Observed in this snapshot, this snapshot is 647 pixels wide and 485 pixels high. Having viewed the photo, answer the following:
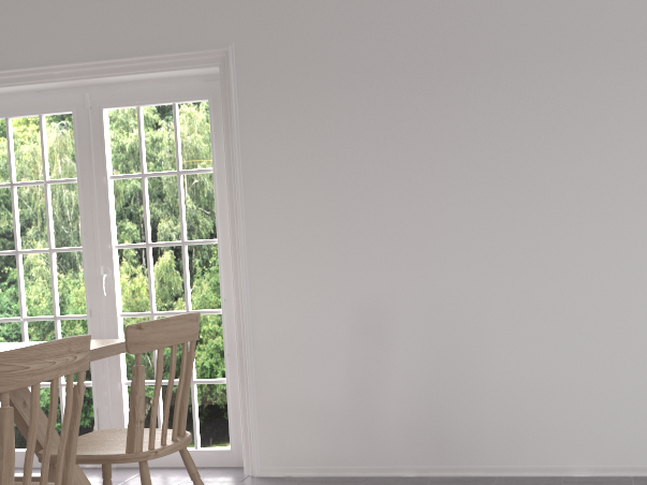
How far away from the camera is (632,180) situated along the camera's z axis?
418 centimetres

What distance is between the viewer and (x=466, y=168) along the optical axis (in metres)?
4.36

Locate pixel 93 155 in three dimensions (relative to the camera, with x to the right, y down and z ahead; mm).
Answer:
(-1189, -450, 5049)

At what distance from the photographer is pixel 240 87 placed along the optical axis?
4632mm

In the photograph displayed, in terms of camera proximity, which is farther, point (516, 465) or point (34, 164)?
point (34, 164)

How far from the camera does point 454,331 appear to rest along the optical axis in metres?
4.38

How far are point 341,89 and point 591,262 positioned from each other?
1.40 m

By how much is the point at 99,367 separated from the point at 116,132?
123 cm

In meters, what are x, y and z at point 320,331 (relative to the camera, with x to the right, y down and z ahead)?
(-0.01, 0.42, 4.54)

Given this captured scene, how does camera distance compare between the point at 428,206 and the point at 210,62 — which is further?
the point at 210,62

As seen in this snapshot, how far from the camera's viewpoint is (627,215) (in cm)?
418

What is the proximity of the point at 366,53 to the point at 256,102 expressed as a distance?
574 mm

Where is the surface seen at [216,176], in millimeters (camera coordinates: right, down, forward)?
(-540, -330, 4873)

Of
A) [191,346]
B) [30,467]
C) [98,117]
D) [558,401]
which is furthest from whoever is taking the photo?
[98,117]

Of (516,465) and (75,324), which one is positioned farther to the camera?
(75,324)

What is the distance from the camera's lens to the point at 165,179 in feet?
16.3

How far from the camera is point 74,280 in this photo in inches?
201

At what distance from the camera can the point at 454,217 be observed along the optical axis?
14.4 ft

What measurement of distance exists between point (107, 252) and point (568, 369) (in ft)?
7.96

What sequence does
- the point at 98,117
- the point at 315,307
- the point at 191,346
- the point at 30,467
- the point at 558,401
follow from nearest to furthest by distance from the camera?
the point at 30,467 → the point at 191,346 → the point at 558,401 → the point at 315,307 → the point at 98,117

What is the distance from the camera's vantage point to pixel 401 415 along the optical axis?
4.45 metres

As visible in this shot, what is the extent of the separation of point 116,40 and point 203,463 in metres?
2.17

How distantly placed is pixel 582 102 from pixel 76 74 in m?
2.47
